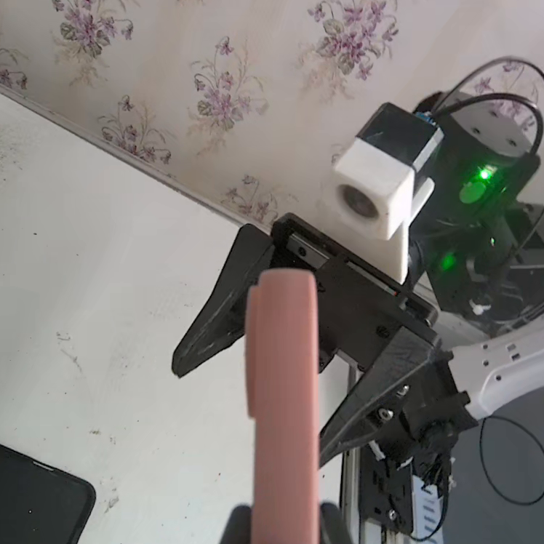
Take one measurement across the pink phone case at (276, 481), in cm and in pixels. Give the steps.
Real span ≈ 1.0 cm
Opposite edges: (254, 481), (317, 481)
Span in the image = 317 - 254 = 63 px
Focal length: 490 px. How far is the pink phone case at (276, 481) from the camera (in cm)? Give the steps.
Distance from the camera = focal length × real span / span in the image = 490 × 1.0 / 63 = 7.8 cm
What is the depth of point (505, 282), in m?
0.341
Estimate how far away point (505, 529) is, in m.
0.643
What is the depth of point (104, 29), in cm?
68.8
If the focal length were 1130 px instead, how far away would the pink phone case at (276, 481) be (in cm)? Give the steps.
Distance from the camera = focal length × real span / span in the image = 1130 × 1.0 / 63 = 17.9 cm
